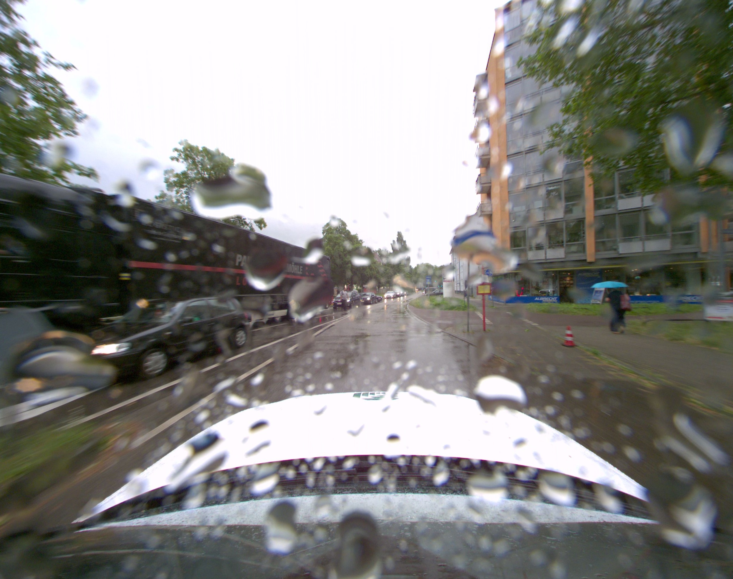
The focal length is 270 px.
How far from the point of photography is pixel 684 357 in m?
5.57

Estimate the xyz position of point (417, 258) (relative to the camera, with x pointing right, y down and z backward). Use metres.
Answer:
(1.65, -1.05, -9.91)

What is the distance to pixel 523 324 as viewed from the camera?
1126 centimetres

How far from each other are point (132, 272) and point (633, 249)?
24.7 metres

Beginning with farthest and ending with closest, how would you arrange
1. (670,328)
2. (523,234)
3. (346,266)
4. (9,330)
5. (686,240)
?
(346,266) → (523,234) → (686,240) → (670,328) → (9,330)

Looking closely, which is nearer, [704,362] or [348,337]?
[704,362]

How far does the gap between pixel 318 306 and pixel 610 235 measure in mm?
19474

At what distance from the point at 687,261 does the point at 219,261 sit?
24.3m

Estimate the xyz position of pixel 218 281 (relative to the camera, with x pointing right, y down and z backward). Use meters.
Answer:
(-5.40, -0.22, -9.67)

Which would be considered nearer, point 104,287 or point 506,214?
point 104,287

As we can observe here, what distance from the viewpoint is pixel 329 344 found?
24.7 ft

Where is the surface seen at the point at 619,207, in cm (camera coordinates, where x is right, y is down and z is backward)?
(1576, -504, -1745)

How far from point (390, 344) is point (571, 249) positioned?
17958mm

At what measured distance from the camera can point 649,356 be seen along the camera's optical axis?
573 centimetres

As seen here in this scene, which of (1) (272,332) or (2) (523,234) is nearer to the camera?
(1) (272,332)

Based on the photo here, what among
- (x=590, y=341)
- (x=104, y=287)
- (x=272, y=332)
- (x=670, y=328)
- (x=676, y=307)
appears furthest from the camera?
(x=676, y=307)

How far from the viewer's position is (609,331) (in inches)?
359

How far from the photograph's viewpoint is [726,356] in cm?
561

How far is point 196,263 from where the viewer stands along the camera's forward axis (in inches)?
328

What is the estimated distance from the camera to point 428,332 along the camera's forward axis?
9883 mm

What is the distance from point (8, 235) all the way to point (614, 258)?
2587 centimetres

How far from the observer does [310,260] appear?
16.9m

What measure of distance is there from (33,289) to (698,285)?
28498 millimetres
